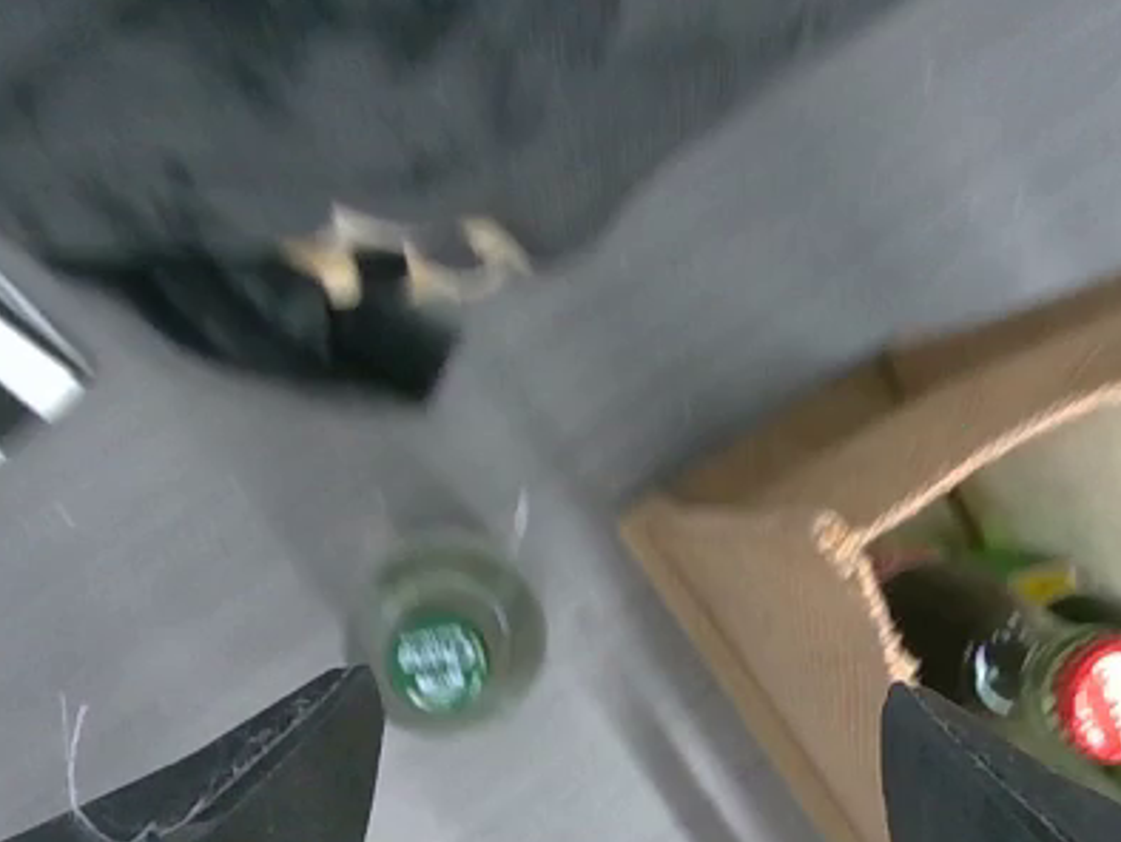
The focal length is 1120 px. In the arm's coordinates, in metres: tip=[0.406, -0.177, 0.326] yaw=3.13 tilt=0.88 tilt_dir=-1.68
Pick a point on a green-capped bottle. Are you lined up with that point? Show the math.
Green-capped bottle: pixel (433, 661)
Spot straight below the gripper: (546, 601)
Offset right in the picture ≈ -0.034 m
Offset up in the picture ≈ -0.008 m
Picture right, in the arm's axes = (cos(yaw), sin(yaw)) = (cos(3.13), sin(3.13)) = (-1.000, 0.012)
Picture up, in the arm's axes = (-sin(yaw), cos(yaw)) = (-0.012, -1.000)
Move = offset right * picture right + offset up * picture up = -0.034 * (-1.000, 0.012) + (-0.008) * (-0.012, -1.000) = (0.034, 0.008) m
Target = tip + move = (0.406, -0.177) + (0.034, 0.008) = (0.440, -0.169) m
Length of the move = sqrt(0.034^2 + 0.008^2) = 0.035 m
Lined up (within 0.02 m)? 0.035 >= 0.02, so no
